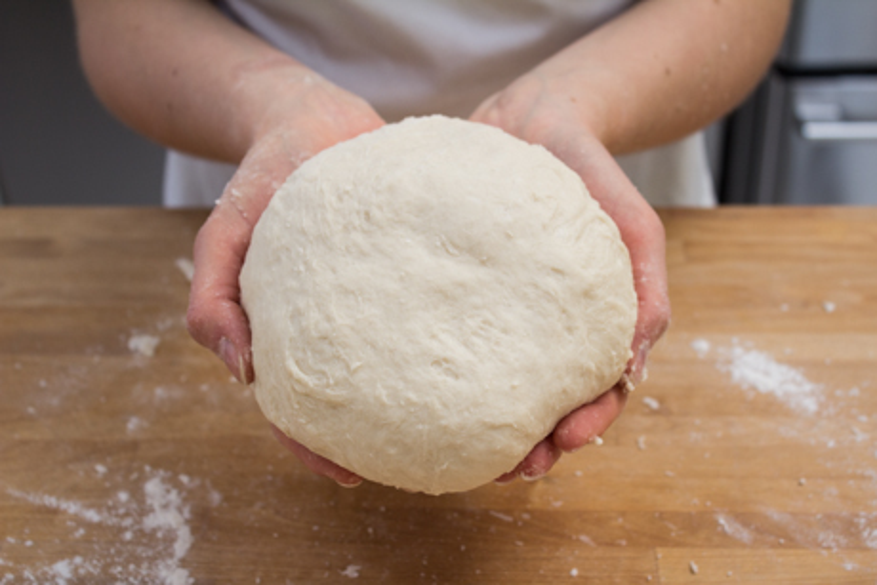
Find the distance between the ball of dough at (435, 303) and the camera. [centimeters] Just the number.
61.5

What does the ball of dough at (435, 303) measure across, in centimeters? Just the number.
19.5

